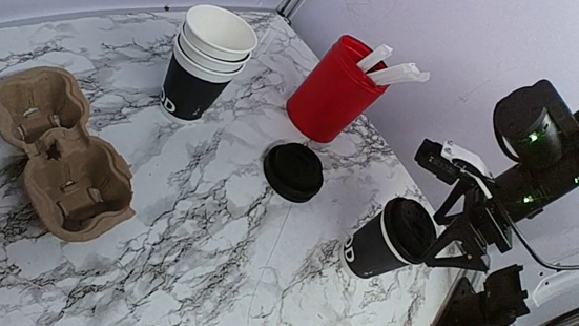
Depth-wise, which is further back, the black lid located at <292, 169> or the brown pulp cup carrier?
The black lid.
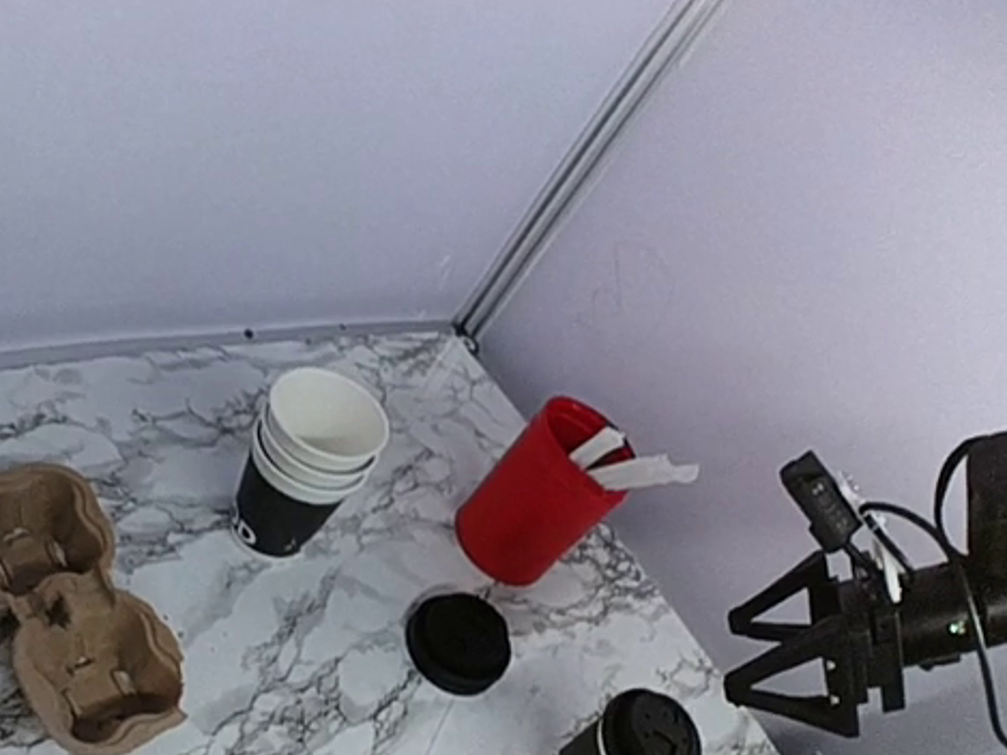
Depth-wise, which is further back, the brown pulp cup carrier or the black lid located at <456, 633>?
The black lid.
